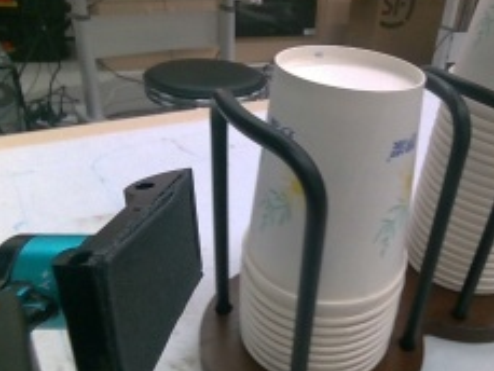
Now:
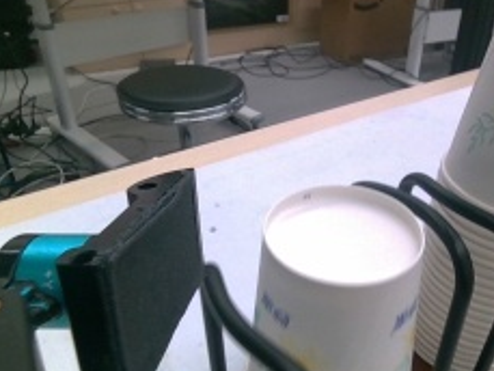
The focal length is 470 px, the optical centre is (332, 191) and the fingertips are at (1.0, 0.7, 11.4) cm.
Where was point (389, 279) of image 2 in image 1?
[388, 91]
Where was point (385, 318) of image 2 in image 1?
[381, 137]
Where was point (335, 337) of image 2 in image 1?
[333, 149]
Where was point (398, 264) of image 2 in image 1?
[397, 87]
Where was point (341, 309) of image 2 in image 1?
[341, 117]
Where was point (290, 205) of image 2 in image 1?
[301, 59]
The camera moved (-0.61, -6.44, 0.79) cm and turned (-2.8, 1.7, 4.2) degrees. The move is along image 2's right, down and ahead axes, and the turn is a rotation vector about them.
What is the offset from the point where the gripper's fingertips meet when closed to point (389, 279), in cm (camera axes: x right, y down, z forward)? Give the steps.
Match in image 1: (388, 91)
Lens distortion: small
Corrected for the turn = (388, 91) rotated by (2.8, -1.7, -4.2) degrees = (366, 64)
Shift in y = 64 - 279 = -215 px
Pixels from centre = 64 - 191 = -127 px
Depth = (focal length × move down - pixels from centre × move ahead) / shift = (470 × (-6.44) - (-127) × 0.79) / (-215) = (-3026.8 - (-100.33)) / (-215) = -2926.47 / (-215) = 13.6 cm
Right of the camera = (x - centre x) × depth / focal length = (389 - 332) × 13.6 / 470 = 1.6 cm
Down from the camera = (y - centre y) × depth / focal length = (279 - 191) × 13.6 / 470 = 2.5 cm
From the fingertips = (right, down, depth) - fingertips = (1.6, 2.5, 13.6) - (1.0, 0.7, 11.4) = (0.6, 1.8, 2.2) cm
Is that point where the fingertips would close? no
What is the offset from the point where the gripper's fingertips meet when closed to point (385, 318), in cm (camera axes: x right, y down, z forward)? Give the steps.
Match in image 1: (381, 137)
Lens distortion: small
Corrected for the turn = (381, 137) rotated by (2.8, -1.7, -4.2) degrees = (362, 111)
Shift in y = 111 - 318 = -207 px
Pixels from centre = 111 - 191 = -80 px
Depth = (focal length × move down - pixels from centre × move ahead) / shift = (470 × (-6.44) - (-80) × 0.79) / (-207) = (-3026.8 - (-63.2)) / (-207) = -2963.6 / (-207) = 14.3 cm
Right of the camera = (x - centre x) × depth / focal length = (385 - 332) × 14.3 / 470 = 1.6 cm
Down from the camera = (y - centre y) × depth / focal length = (318 - 191) × 14.3 / 470 = 3.9 cm
From the fingertips = (right, down, depth) - fingertips = (1.6, 3.9, 14.3) - (1.0, 0.7, 11.4) = (0.6, 3.2, 2.9) cm
Is that point where the fingertips would close? no
